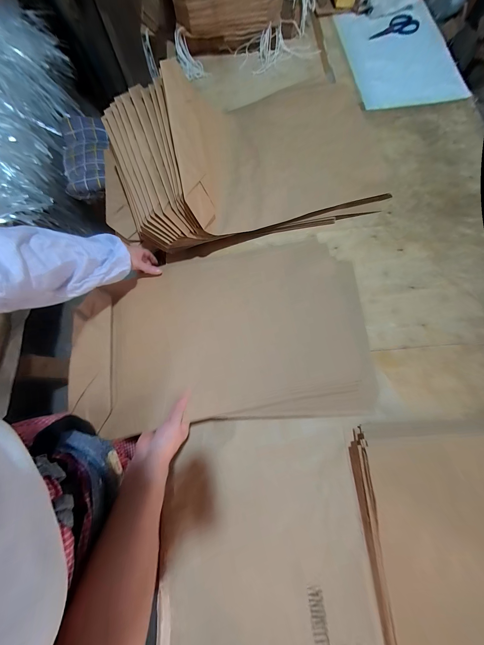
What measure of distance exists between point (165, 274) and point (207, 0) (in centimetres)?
85.3

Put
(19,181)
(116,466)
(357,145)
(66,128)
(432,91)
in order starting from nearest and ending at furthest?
1. (116,466)
2. (357,145)
3. (432,91)
4. (19,181)
5. (66,128)

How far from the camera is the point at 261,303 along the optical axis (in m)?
0.54

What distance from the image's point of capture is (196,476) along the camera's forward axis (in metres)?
0.46

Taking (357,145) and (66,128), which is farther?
(66,128)

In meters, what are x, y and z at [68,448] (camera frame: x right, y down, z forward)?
(-0.266, 0.195, 0.333)

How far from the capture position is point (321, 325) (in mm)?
532

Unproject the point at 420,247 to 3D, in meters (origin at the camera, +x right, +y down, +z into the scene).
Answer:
(0.484, -0.200, 0.589)

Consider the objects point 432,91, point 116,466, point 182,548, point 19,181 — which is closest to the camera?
point 116,466

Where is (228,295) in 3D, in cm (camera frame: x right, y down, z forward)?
(-3.2, -6.4, 54.4)

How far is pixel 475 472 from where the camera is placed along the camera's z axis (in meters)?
0.46

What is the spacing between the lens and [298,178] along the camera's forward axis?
60.3 cm

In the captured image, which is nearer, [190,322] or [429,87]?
[190,322]

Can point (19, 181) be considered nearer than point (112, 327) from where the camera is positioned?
No

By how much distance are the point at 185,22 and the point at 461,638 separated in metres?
1.68

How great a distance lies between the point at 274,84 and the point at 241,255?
69.5 centimetres

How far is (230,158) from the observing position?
1.920ft

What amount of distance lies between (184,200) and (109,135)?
277 mm

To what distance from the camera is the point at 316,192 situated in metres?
0.60

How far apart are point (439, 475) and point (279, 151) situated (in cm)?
88.6

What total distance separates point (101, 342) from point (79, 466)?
25.1 centimetres

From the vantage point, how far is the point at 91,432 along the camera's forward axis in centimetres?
38.4

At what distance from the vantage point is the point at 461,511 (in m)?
0.43
